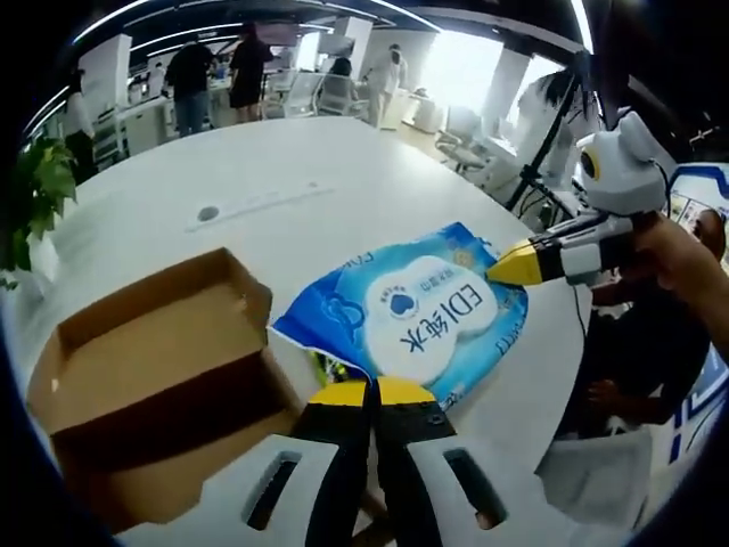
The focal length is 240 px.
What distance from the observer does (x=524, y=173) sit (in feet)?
2.40

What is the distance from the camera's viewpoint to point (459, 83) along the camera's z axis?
11.089ft

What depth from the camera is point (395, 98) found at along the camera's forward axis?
306.2cm

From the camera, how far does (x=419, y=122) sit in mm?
3922

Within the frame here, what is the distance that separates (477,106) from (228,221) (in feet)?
16.02

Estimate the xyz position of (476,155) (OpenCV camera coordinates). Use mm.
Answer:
(1183, -1321, 2340)

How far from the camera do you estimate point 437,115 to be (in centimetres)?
371.9

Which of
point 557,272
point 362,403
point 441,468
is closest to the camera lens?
point 441,468

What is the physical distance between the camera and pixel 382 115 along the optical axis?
3026 millimetres

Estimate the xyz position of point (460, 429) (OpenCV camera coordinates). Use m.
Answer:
(0.094, 0.169, 0.205)

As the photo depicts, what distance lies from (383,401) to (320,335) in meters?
0.05

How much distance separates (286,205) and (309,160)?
0.699ft

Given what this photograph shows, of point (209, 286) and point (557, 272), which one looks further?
point (209, 286)

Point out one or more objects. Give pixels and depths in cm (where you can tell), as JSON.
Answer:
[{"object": "open cardboard shoe box", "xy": [137, 376]}, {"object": "white table", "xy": [285, 171], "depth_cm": 47.4}]

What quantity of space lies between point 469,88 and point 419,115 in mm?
1207

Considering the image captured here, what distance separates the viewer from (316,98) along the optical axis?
203.8 cm

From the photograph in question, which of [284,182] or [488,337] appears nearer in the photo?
[488,337]

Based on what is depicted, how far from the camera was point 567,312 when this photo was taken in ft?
1.23
